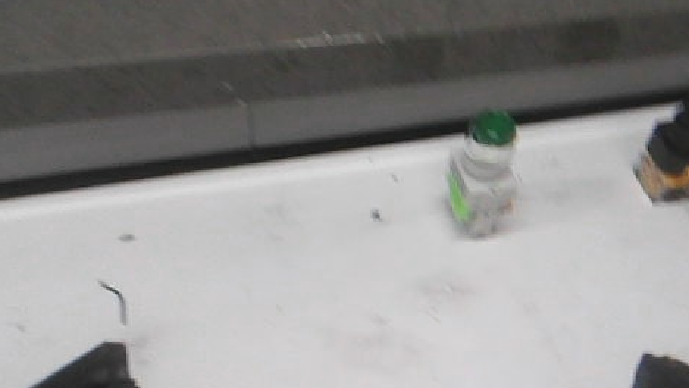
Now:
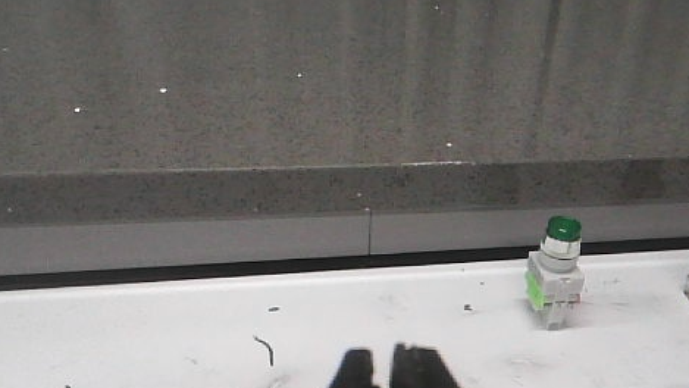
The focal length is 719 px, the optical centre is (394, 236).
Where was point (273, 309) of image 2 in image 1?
[127, 238]
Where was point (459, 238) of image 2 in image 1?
[365, 121]
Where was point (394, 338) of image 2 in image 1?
[287, 269]
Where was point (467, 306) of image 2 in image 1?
[376, 213]
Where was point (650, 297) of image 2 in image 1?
[594, 183]
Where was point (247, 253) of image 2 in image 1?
[93, 161]
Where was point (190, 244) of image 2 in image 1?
[11, 158]
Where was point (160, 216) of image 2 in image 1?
out of view
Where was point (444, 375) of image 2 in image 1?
on the gripper
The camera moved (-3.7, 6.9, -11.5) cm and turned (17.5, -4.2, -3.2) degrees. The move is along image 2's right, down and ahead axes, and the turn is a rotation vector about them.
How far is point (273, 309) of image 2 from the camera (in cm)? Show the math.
Match in image 1: (127, 238)
Lens distortion: small
Without the rotation = (127, 238) rotated by (-17.5, 4.2, 3.2) degrees = (169, 448)
Parallax in y = 448 - 309 = 139 px
Pixels from centre = 448 - 236 = 212 px
Depth = (focal length * move down - pixels from centre * move ahead) / parallax = (719 * 6.9 - 212 * (-11.5)) / 139 = (4961.1 - (-2438)) / 139 = 7399.1 / 139 = 53.2 cm
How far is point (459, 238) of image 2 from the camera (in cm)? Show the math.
Match in image 1: (365, 121)
Lens distortion: small
Without the rotation = (365, 121) rotated by (-17.5, 4.2, 3.2) degrees = (418, 342)
Parallax in y = 342 - 238 = 104 px
Pixels from centre = 342 - 236 = 106 px
Depth = (focal length * move down - pixels from centre * move ahead) / parallax = (719 * 6.9 - 106 * (-11.5)) / 104 = (4961.1 - (-1219)) / 104 = 6180.1 / 104 = 59.4 cm
